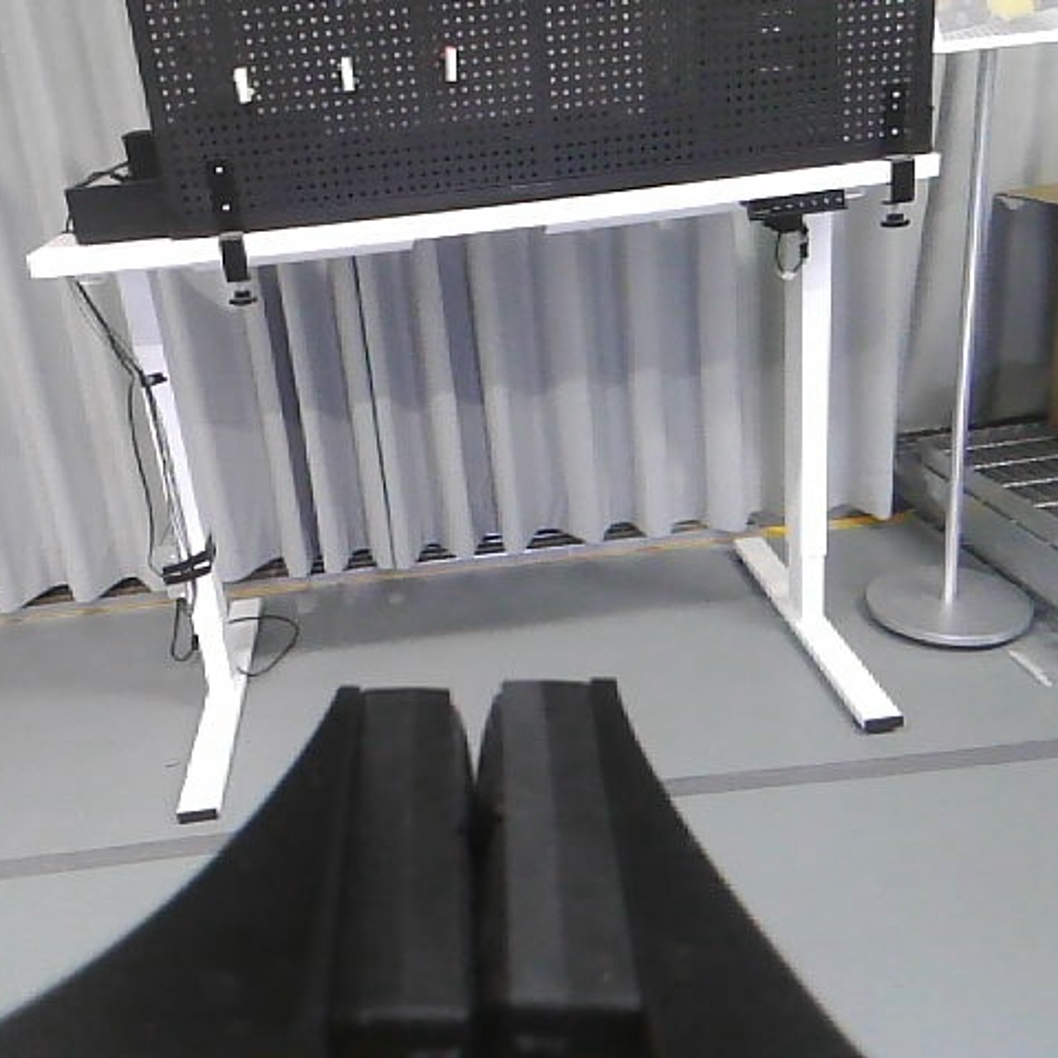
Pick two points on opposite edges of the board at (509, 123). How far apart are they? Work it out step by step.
Physical size: about 98.0 cm
Endpoints: (150, 123), (931, 123)
Size in pixels = 931 - 150 = 781 px
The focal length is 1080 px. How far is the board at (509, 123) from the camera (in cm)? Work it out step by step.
Distance from the camera = focal length * physical size / size in pixels = 1080 * 98.0 / 781 = 135.5 cm
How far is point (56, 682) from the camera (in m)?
2.029
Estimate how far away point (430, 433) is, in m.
2.208
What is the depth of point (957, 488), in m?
1.871
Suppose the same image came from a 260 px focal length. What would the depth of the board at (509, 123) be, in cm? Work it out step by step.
Distance from the camera = focal length * physical size / size in pixels = 260 * 98.0 / 781 = 32.6 cm
